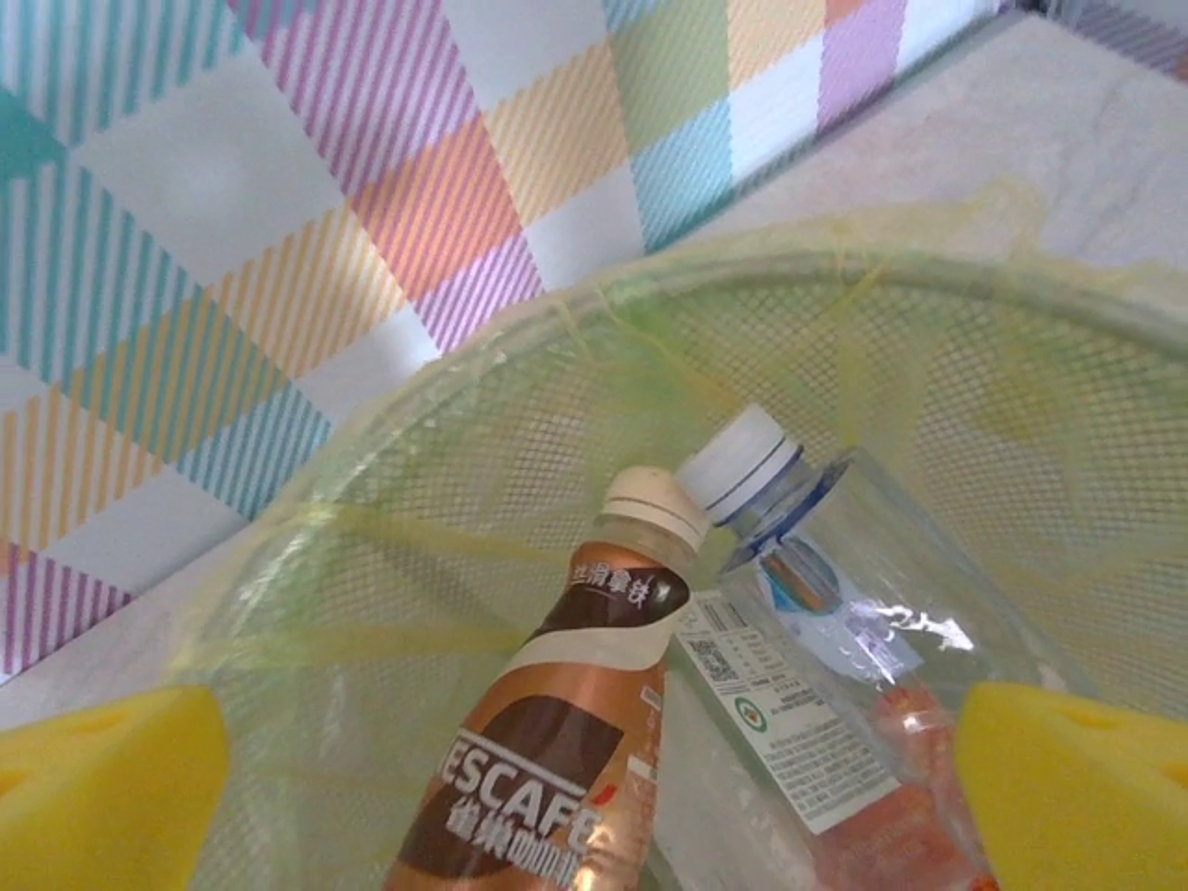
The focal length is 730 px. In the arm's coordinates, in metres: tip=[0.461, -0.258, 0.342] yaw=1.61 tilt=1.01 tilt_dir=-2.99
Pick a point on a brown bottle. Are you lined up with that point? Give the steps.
Brown bottle: at (539, 799)
Where the gripper would land if lowered straight down: (660, 801)
Offset right in the picture ≈ -0.026 m
Offset up in the picture ≈ -0.001 m
Picture right, in the arm's axes = (cos(yaw), sin(yaw)) = (cos(1.61), sin(1.61)) = (-0.039, 0.999)
Picture up, in the arm's axes = (-sin(yaw), cos(yaw)) = (-0.999, -0.039)
Move = offset right * picture right + offset up * picture up = -0.026 * (-0.039, 0.999) + (-0.001) * (-0.999, -0.039) = (0.002, -0.026) m
New position = tip + move = (0.461, -0.258) + (0.002, -0.026) = (0.463, -0.284) m
Distance to move = sqrt(0.002^2 + (-0.026)^2) = 0.026 m
Lined up (within 0.02 m)? 0.026 >= 0.02, so no
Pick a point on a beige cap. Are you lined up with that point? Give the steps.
Beige cap: at (645, 492)
Where the gripper would land if lowered straight down: (660, 801)
Offset right in the picture ≈ 0.001 m
Offset up in the picture ≈ 0.081 m
Picture right, in the arm's axes = (cos(yaw), sin(yaw)) = (cos(1.61), sin(1.61)) = (-0.039, 0.999)
Picture up, in the arm's axes = (-sin(yaw), cos(yaw)) = (-0.999, -0.039)
Move = offset right * picture right + offset up * picture up = 0.001 * (-0.039, 0.999) + 0.081 * (-0.999, -0.039) = (-0.081, -0.002) m
New position = tip + move = (0.461, -0.258) + (-0.081, -0.002) = (0.380, -0.260) m
Distance to move = sqrt((-0.081)^2 + (-0.002)^2) = 0.081 m
Lined up (within 0.02 m)? 0.081 >= 0.02, so no
